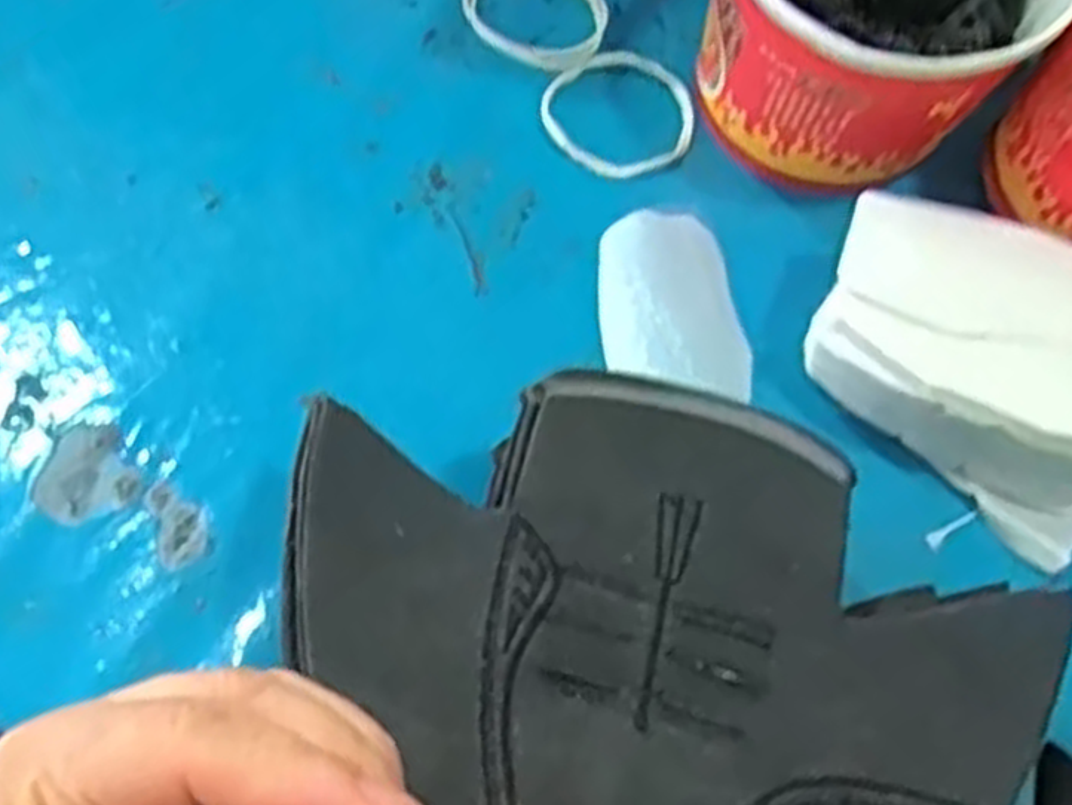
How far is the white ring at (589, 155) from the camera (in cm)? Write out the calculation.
Edge pixels: (538, 115), (696, 115)
Real span ≈ 6.1 cm
Span in pixels = 696 − 538 = 158 px
Focal length ≈ 1140 px
Distance = focal length × real span / span in pixels = 1140 × 6.1 / 158 = 44.0 cm
